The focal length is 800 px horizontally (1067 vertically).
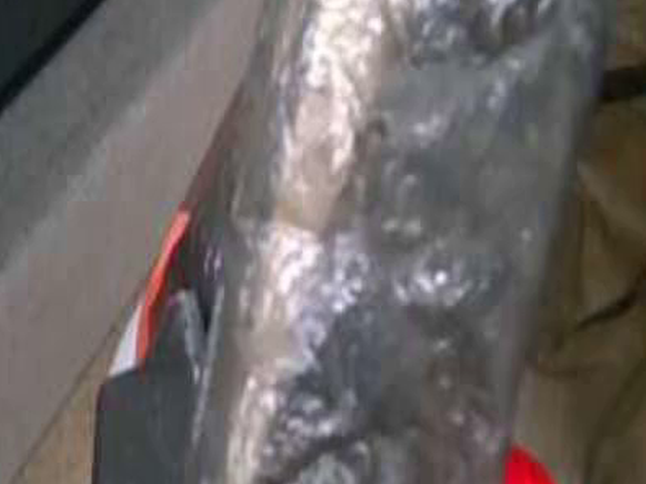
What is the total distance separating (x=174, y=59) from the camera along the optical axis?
45.3 centimetres

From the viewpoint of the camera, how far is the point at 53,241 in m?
0.38

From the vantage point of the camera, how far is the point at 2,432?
41.3cm

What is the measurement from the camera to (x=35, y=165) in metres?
0.37

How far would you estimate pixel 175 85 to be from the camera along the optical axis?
0.46m

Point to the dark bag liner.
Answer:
[360, 383]

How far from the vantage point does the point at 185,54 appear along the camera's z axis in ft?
1.53

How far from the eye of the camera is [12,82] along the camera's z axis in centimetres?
36.6

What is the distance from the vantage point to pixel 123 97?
0.42 m
